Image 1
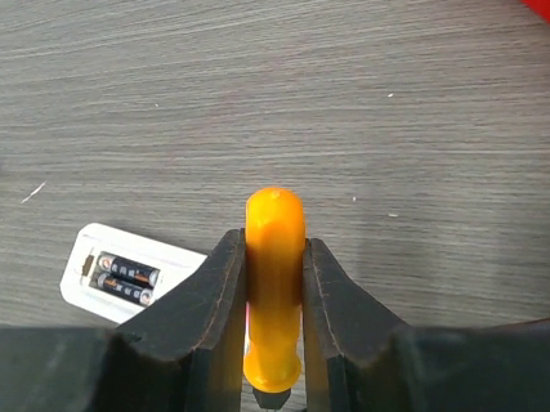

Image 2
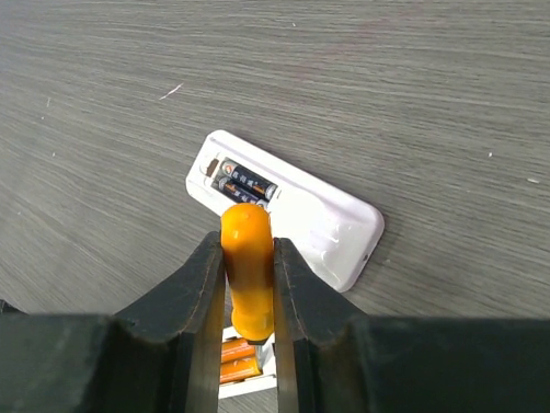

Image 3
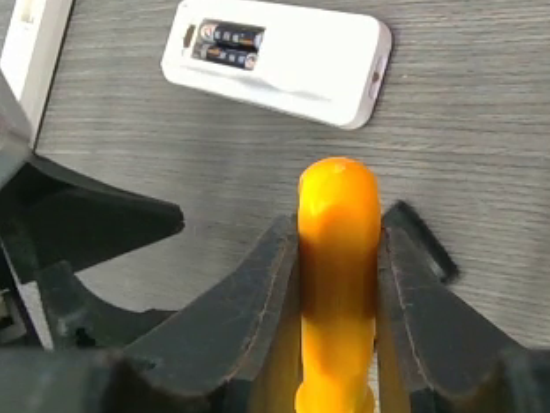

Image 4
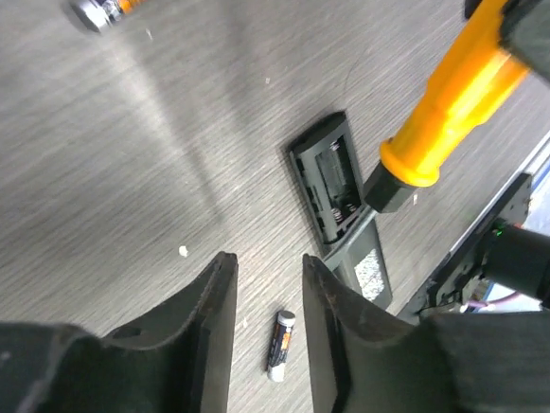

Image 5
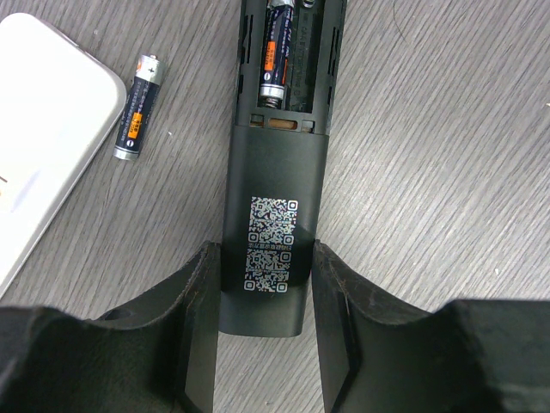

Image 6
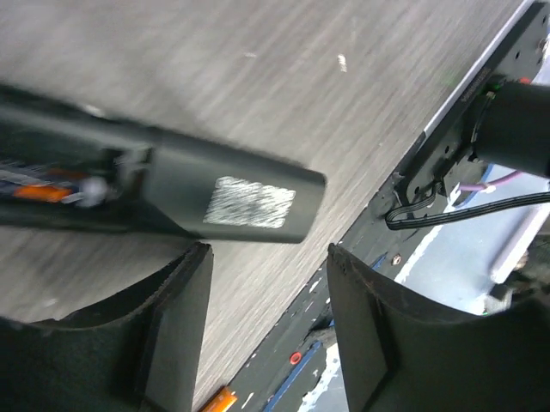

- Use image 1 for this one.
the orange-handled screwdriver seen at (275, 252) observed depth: 129 mm
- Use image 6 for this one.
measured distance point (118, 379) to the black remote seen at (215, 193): 75 mm
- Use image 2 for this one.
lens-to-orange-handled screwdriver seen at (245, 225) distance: 122 mm
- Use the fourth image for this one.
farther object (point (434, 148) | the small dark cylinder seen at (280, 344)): The small dark cylinder seen at (280, 344)
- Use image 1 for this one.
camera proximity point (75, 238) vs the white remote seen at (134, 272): The white remote seen at (134, 272)
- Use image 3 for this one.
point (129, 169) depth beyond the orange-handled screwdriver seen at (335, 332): 259 mm
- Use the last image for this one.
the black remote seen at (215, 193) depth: 126 mm
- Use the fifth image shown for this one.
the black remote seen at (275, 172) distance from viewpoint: 133 mm
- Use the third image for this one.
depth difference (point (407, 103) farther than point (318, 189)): 160 mm
